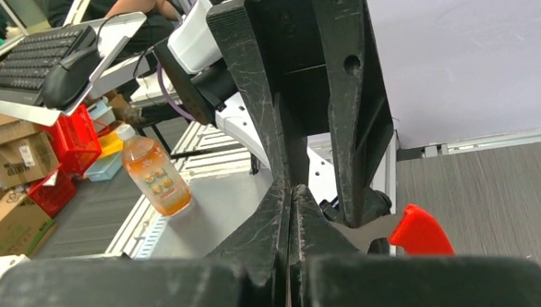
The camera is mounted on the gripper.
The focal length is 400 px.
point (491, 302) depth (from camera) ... 3 centimeters
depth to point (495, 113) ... 70 centimeters
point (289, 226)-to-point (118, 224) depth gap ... 224 centimeters
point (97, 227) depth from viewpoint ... 242 centimeters
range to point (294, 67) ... 21 centimeters
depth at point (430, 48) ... 65 centimeters
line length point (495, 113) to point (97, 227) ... 229 centimeters
